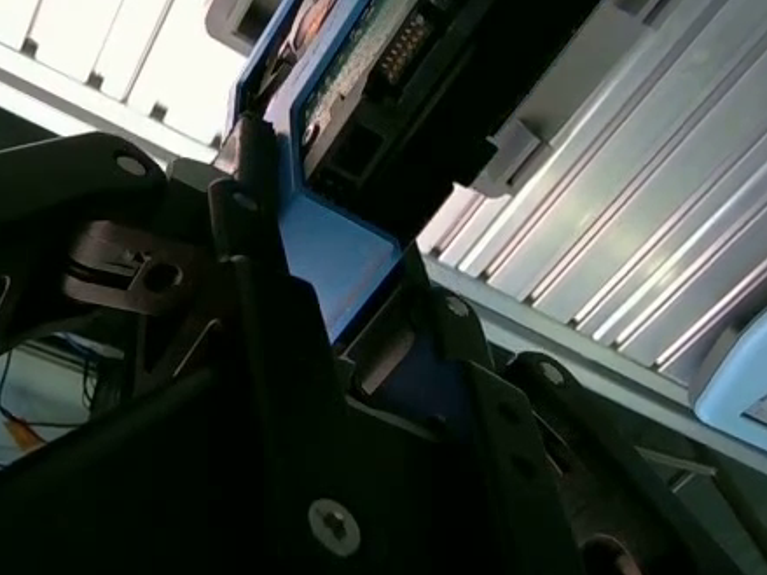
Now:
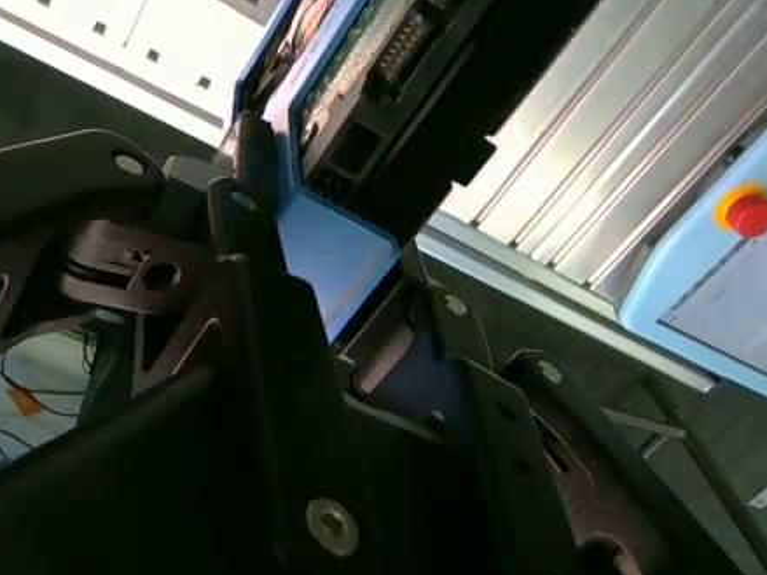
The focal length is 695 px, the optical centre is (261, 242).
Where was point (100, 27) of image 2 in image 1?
[96, 79]
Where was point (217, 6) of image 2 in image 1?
[234, 57]
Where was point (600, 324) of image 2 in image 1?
[667, 408]
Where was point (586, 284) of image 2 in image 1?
[654, 365]
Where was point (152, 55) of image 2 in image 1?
[158, 111]
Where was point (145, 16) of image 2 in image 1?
[149, 67]
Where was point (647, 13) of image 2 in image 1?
[747, 66]
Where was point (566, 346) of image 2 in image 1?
hidden
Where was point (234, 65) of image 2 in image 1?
hidden
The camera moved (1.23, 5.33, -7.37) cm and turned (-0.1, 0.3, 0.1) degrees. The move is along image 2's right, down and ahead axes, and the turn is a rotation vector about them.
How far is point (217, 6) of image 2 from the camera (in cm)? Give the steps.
Match in image 1: (234, 57)
Lens distortion: small
Corrected for the turn = (234, 57) rotated by (0.1, -0.3, -0.1) degrees = (230, 56)
Shift in y = 56 − 6 = 50 px
Pixels from centre = 56 − 242 = -186 px
Depth = (focal length × move down − pixels from centre × move ahead) ÷ shift = (695 × 5.33 − (-186) × (-7.37)) ÷ 50 = (3704.35 − 1370.82) ÷ 50 = 2333.53 ÷ 50 = 46.7 cm
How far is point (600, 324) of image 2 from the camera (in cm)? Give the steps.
Match in image 1: (667, 408)
Lens distortion: small
Corrected for the turn = (667, 408) rotated by (0.1, -0.3, -0.1) degrees = (662, 406)
Shift in y = 406 − 324 = 82 px
Pixels from centre = 406 − 242 = 164 px
Depth = (focal length × move down − pixels from centre × move ahead) ÷ shift = (695 × 5.33 − 164 × (-7.37)) ÷ 82 = (3704.35 − (-1208.68)) ÷ 82 = 4913.03 ÷ 82 = 59.9 cm
